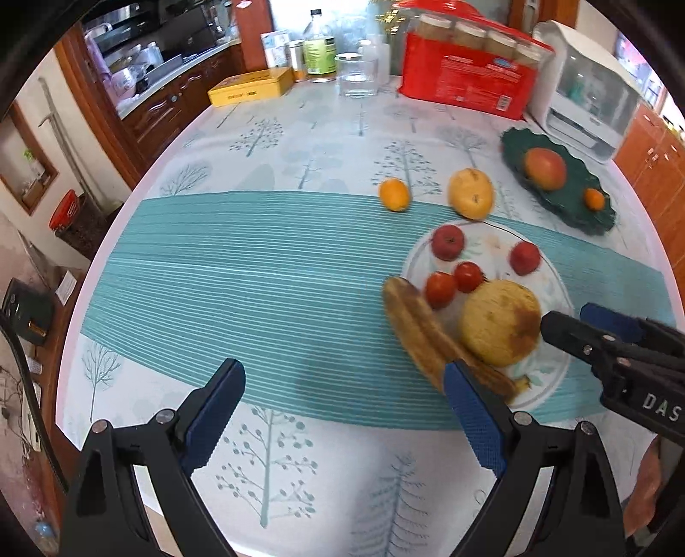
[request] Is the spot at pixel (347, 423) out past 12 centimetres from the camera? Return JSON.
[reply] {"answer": true}
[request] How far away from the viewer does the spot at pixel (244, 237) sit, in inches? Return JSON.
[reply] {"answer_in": 10.2}
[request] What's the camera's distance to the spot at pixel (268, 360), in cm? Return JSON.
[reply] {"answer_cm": 20.1}
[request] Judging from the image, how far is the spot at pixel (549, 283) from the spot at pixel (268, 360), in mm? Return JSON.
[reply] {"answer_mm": 290}
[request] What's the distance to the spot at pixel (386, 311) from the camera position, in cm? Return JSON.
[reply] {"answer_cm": 19.7}
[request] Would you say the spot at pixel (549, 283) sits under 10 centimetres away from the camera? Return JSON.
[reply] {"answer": false}
